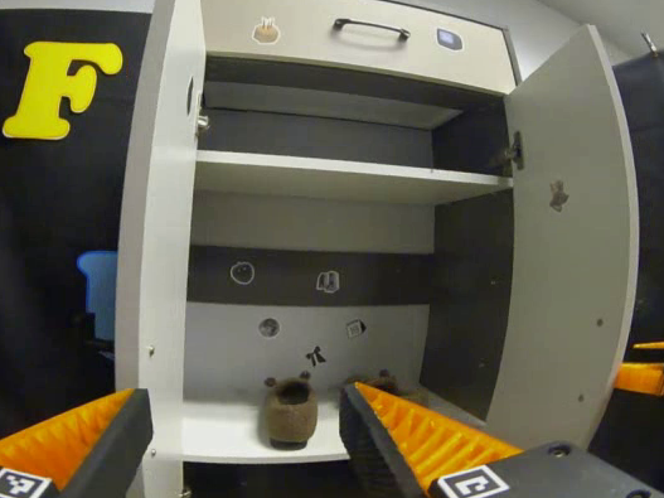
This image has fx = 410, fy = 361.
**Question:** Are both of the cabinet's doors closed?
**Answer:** No, both doors are standing open.

**Question:** Distance from camera: which is greater, pixel x=108, y=440 or pixel x=363, y=52?
**Answer:** pixel x=363, y=52

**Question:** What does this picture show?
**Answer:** A gripper with orange fingers faces an open white and dark cabinet that has small stickers inside and brown pots on its bottom shelf.

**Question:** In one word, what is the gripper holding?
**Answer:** Nothing

**Question:** In this picture, how far from the camera is pixel x=415, y=313, in cm?
**Answer:** 83.1 cm

**Question:** Give me the range from the camera to pixel x=440, y=327. Answer in cm.
**Answer:** 77.5 cm

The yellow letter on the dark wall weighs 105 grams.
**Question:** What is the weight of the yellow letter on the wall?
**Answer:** 105 grams

**Question:** Compare the depth of pixel x=435, y=241 and the point seen at x=348, y=178. Which is farther?
**Answer:** pixel x=435, y=241

